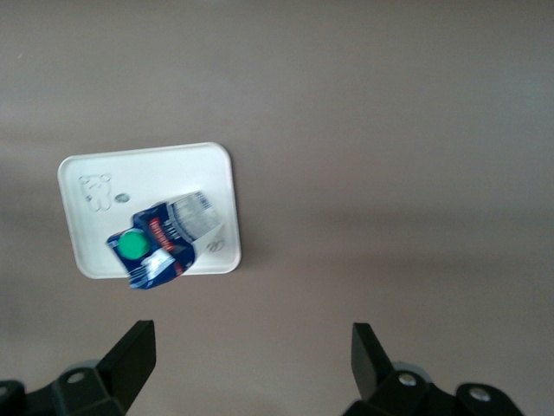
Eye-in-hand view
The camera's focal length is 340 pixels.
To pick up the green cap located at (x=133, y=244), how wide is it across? 0.035 m
